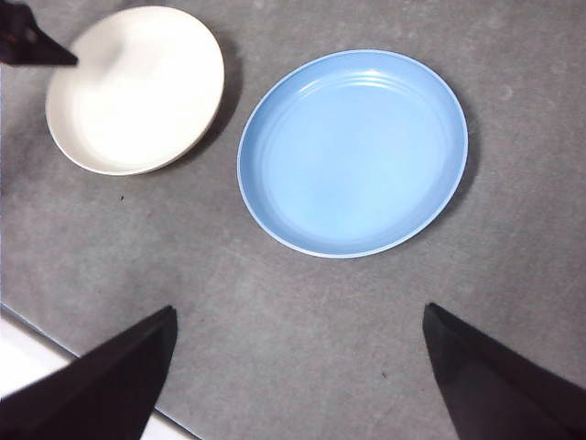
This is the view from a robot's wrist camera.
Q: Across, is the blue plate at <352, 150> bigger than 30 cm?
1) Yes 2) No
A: 2) No
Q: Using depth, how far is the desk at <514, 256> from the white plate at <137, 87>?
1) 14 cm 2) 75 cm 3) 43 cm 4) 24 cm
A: 3) 43 cm
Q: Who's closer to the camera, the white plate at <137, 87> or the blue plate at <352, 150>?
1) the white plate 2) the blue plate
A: 2) the blue plate
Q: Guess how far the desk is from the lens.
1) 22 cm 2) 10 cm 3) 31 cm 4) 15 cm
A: 3) 31 cm
